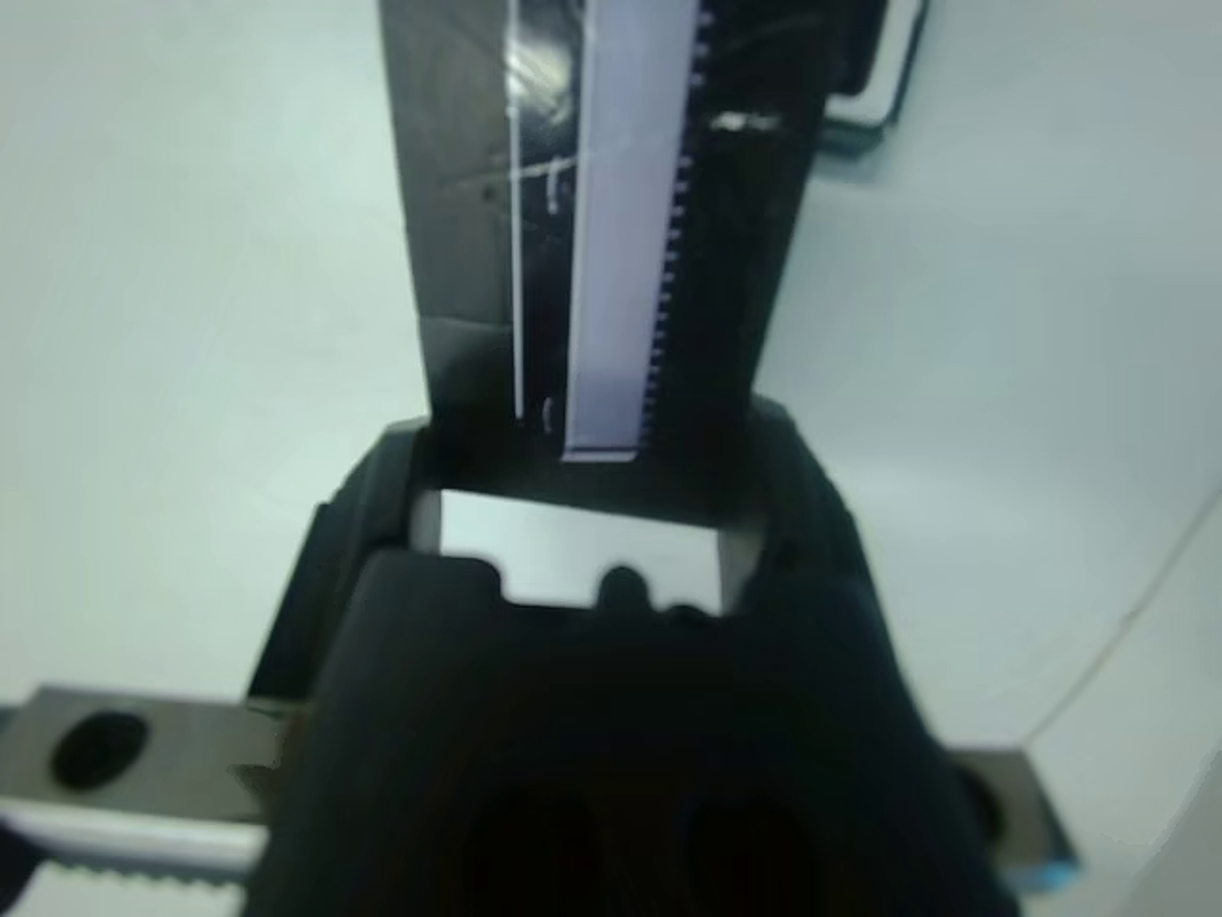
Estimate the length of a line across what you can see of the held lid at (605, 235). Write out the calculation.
True span ≈ 5.5 cm
Opposite edges: (407, 235), (789, 235)
Span in pixels = 789 − 407 = 382 px
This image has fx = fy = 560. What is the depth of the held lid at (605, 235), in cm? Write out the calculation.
Depth = focal length × true span / span in pixels = 560 × 5.5 / 382 = 8.1 cm
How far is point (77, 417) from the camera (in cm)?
20.9
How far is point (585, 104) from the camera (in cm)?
7.1
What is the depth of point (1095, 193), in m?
0.172
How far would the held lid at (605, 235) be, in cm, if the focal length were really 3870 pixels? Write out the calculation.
Depth = focal length × true span / span in pixels = 3870 × 5.5 / 382 = 55.7 cm
